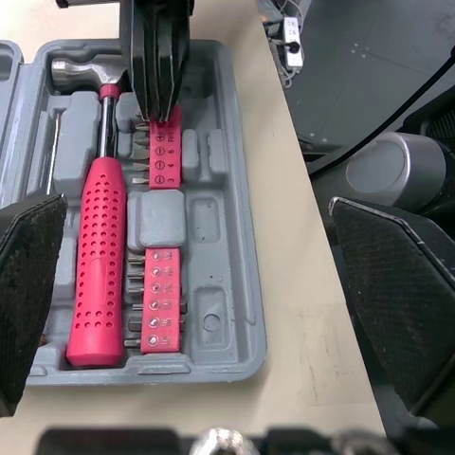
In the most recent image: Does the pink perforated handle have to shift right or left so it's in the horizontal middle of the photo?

right

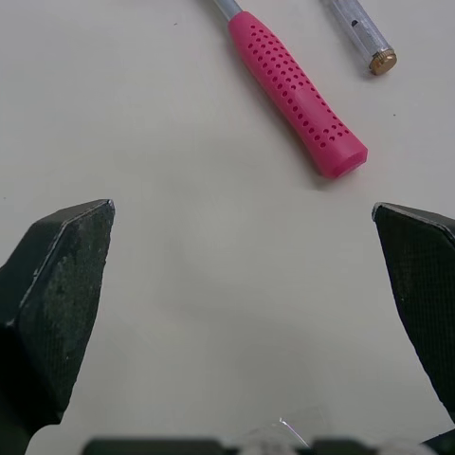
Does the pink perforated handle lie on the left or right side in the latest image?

right

